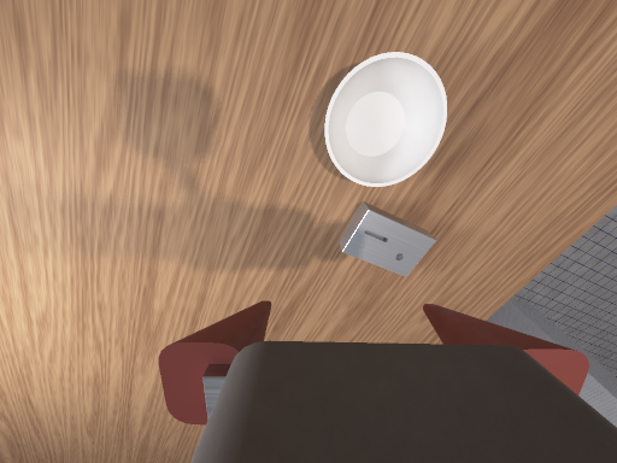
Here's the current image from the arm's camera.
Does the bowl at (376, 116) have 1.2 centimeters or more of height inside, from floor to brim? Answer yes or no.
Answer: yes
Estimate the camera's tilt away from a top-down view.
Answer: 28 degrees
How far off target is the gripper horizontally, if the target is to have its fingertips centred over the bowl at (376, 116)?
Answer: 9.6 centimeters
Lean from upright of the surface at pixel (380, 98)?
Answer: 88 degrees
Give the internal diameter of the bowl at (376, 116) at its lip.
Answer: 7.9 centimeters
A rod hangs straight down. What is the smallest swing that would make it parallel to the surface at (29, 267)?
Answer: 90 degrees
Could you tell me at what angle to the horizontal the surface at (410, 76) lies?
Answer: 58 degrees
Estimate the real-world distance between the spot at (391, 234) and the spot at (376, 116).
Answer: 10.0 centimeters
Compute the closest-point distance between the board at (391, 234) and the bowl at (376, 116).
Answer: 2.4 centimeters
